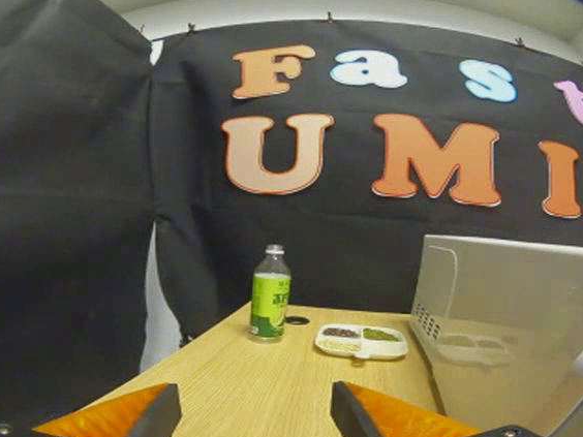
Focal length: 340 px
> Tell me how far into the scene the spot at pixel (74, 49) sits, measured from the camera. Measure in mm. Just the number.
692
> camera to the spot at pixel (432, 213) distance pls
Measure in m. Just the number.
0.881
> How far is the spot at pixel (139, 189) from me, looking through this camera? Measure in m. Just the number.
0.981
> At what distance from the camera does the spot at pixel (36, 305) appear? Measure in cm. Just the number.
56.5
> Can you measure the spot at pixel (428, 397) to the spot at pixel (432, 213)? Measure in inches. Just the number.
24.5
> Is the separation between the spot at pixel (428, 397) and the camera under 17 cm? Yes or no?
No.
